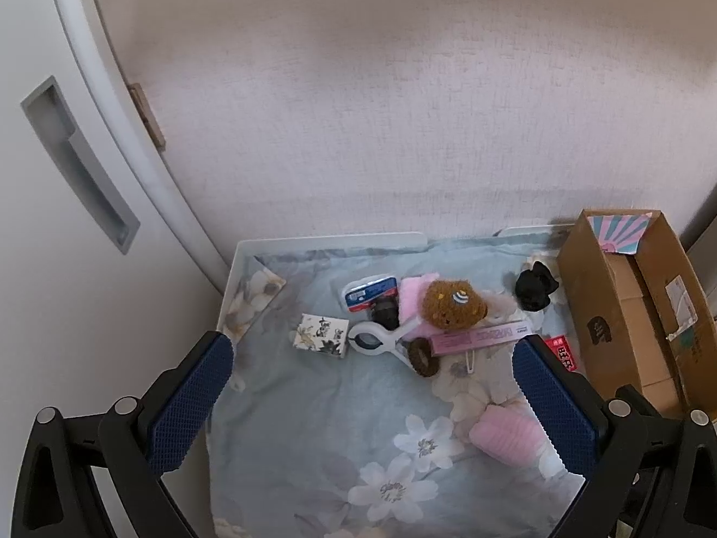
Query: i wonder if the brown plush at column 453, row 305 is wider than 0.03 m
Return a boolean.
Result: true
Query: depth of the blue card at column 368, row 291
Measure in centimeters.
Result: 43.8 cm or so.
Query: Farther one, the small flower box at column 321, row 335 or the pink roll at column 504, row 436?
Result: The small flower box.
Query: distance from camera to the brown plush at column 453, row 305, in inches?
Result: It's roughly 14.4 in from the lens.
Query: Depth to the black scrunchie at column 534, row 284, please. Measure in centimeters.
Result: Looks like 41.2 cm.
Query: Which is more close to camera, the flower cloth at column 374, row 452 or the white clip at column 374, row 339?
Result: Looks like the flower cloth.
